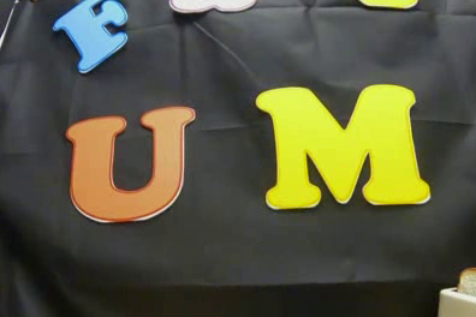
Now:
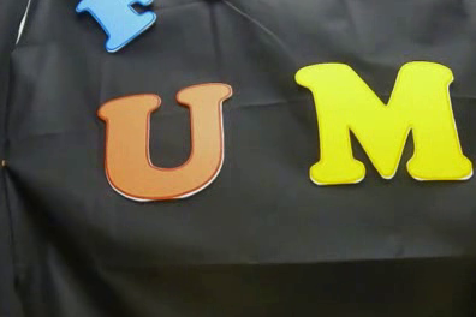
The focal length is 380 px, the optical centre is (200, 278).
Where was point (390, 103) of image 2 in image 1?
[348, 127]
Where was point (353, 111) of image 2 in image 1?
[312, 135]
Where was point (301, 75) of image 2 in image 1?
[262, 99]
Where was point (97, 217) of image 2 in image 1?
[61, 237]
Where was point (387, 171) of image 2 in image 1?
[343, 195]
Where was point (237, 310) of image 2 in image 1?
out of view
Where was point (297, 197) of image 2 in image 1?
[253, 221]
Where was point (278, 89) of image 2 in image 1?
[239, 113]
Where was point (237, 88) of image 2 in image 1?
[200, 112]
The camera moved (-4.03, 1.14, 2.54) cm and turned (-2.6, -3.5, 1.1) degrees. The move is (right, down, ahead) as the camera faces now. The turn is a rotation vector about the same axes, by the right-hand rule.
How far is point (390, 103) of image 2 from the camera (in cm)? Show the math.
Match in image 1: (348, 127)
Lens distortion: too large to triangulate
Estimated depth ≈ 59.6 cm
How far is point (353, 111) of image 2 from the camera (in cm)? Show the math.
Match in image 1: (312, 135)
Lens distortion: too large to triangulate
Estimated depth ≈ 61.8 cm
